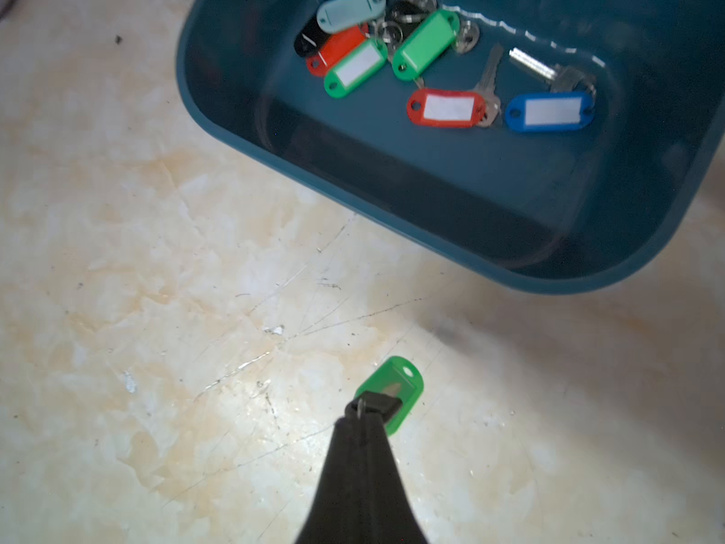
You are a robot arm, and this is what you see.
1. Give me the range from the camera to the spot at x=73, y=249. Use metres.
0.236 metres
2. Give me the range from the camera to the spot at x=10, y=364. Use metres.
0.235 metres
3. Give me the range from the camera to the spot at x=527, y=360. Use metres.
0.179 metres
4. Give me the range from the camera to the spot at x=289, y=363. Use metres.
0.201 metres
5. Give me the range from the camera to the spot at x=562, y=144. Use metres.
0.186 metres
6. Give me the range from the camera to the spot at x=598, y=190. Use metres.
0.174 metres
